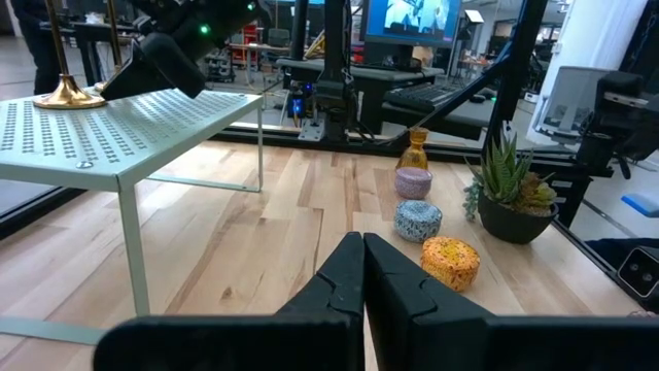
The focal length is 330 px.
[request] Depth of the gold candle stick holder seen at (67, 98) from the viewer?
A. 19.2 centimetres
B. 9.8 centimetres
C. 37.5 centimetres
[reply] C. 37.5 centimetres
[request] Depth of the orange patterned puck from the viewer?
A. 36.2 centimetres
B. 22.9 centimetres
[reply] A. 36.2 centimetres
[request] How far across, left or right, is the gold candle stick holder seen at (67, 98) from the jaws?
A. left by 31.3 centimetres
B. right by 31.3 centimetres
[reply] A. left by 31.3 centimetres
[request] How should I move, left or right, to get my gripper in line with the orange patterned puck?
A. right
B. left
[reply] A. right
[request] Relative to the claw's center line in the wrist camera, how far up or down is the gold candle stick holder seen at (67, 98)?
A. up by 2.3 centimetres
B. down by 2.3 centimetres
[reply] A. up by 2.3 centimetres
[request] As the gripper's camera sees it, which way, up or down, to aim at the orange patterned puck?
A. down
B. up
[reply] A. down
